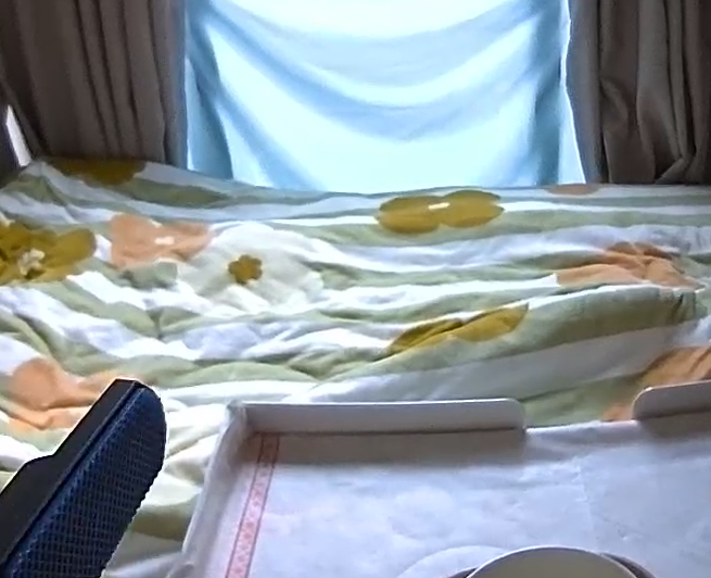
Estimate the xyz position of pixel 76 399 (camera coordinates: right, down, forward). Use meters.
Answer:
(-0.444, 0.184, 0.990)

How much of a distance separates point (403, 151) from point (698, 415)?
1.293m

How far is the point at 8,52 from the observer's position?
152.8cm

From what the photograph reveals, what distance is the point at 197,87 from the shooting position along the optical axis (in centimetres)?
174.0

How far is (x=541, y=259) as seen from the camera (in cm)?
122.3

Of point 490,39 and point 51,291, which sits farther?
point 490,39

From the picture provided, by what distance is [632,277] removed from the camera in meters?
1.128

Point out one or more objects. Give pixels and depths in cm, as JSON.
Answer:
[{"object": "bed", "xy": [338, 293], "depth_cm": 120.7}, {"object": "light blue cloth", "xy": [377, 99], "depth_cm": 170.7}, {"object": "small cloth-covered tabletop", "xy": [338, 576], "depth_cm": 48.4}, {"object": "rumpled floral duvet", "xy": [253, 281], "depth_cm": 124.5}]

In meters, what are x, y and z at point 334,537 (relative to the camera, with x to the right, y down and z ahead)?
(-0.021, 0.202, 0.519)

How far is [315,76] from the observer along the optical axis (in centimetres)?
169.6

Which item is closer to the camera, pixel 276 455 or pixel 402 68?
pixel 276 455

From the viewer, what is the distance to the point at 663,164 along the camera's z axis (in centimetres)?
154.0

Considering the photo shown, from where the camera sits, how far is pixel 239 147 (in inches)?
71.32

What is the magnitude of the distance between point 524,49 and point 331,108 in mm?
535

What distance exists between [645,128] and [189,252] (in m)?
1.117

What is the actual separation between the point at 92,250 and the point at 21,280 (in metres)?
0.186

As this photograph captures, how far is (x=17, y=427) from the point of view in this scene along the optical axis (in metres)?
0.866

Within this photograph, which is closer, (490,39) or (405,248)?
(405,248)
